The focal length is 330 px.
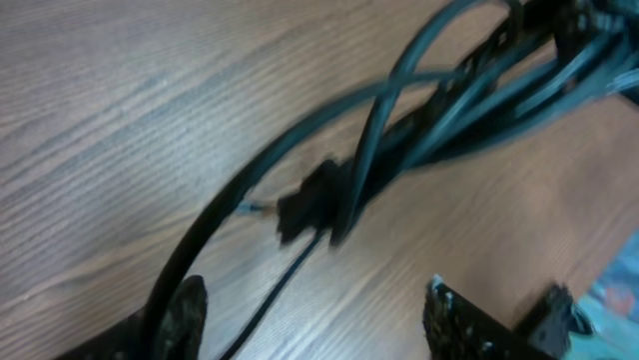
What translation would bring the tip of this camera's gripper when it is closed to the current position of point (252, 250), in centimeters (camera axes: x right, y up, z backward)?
(-6.7, -3.5, -22.6)

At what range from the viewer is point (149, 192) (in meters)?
0.289

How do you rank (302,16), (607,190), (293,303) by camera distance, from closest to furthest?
1. (293,303)
2. (302,16)
3. (607,190)

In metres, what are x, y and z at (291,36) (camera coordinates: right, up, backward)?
(-0.032, 0.156, -0.351)

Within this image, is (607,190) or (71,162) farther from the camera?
(607,190)

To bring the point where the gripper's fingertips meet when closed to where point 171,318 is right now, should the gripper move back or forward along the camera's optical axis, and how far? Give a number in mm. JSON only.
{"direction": "back", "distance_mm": 23}

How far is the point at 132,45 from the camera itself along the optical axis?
290mm

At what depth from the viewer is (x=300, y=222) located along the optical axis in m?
0.104

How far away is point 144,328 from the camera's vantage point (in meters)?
0.064

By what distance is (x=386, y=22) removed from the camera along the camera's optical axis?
40.3cm

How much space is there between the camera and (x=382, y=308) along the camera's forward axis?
0.377 metres

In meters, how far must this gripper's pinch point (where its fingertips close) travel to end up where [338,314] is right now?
0.283

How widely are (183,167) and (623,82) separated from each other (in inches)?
11.84

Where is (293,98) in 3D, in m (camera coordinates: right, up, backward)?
(-0.029, 0.088, -0.348)

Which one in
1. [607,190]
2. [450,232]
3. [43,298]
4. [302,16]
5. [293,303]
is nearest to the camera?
[43,298]

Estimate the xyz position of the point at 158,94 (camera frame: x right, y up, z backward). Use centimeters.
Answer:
(-14.9, 7.9, -29.6)

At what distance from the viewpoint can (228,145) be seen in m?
0.318

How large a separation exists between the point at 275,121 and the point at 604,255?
616 mm

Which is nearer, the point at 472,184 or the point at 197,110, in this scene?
the point at 197,110

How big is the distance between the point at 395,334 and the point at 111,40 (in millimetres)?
422

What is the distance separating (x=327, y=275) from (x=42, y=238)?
25.6 centimetres

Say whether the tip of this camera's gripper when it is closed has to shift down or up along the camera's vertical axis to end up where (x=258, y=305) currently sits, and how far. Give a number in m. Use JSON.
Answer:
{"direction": "down", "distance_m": 0.090}

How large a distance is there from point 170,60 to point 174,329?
29.1 cm

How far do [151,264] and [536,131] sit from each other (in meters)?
0.557

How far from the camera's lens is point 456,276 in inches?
16.68

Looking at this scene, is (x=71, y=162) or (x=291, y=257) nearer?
(x=71, y=162)

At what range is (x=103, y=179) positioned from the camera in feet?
0.903
